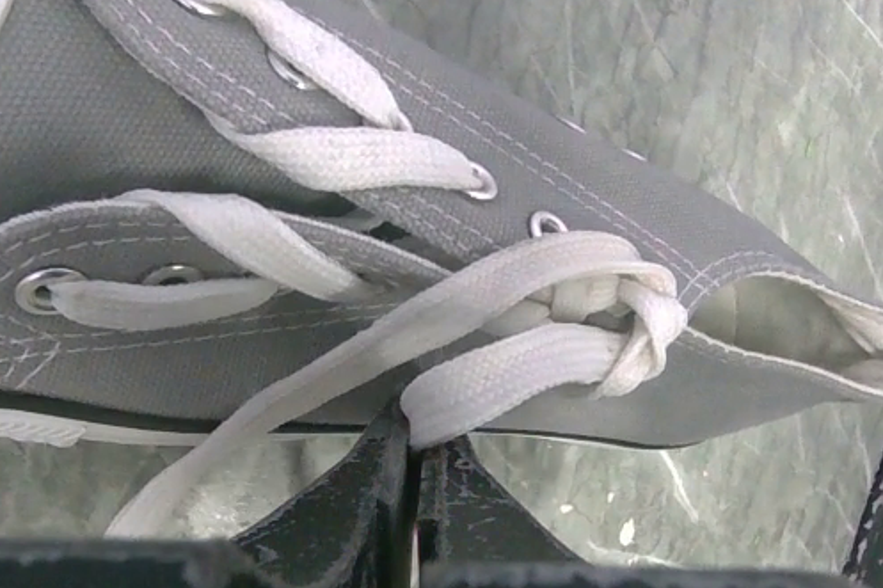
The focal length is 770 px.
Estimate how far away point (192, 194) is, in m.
0.103
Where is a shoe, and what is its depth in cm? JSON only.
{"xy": [119, 205], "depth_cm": 10.0}
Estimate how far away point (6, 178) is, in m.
0.097
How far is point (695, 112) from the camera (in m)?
0.232
